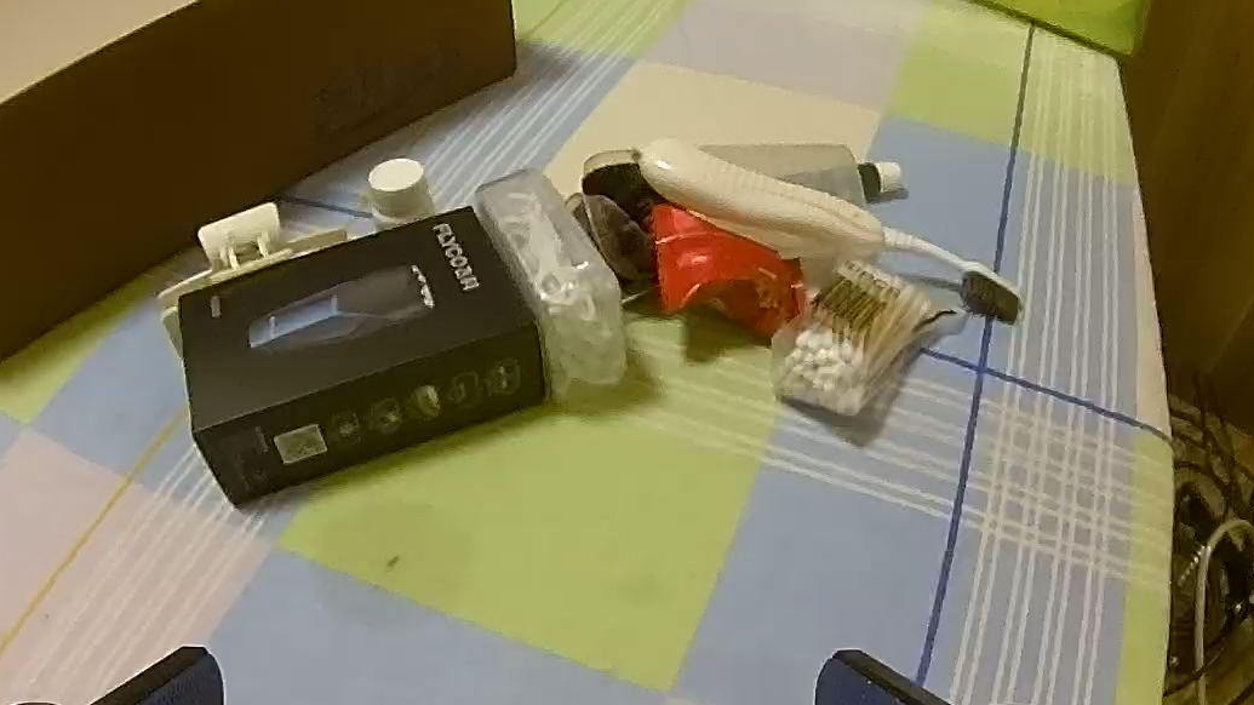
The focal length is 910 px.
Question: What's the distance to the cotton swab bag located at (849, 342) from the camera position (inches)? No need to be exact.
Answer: 13 in

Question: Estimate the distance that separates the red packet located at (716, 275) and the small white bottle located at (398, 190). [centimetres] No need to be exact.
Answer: 14 cm

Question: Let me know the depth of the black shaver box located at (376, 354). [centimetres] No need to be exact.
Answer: 31 cm

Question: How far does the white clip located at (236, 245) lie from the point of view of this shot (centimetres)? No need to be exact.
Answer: 36 cm

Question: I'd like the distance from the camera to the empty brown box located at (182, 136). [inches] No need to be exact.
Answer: 15 in

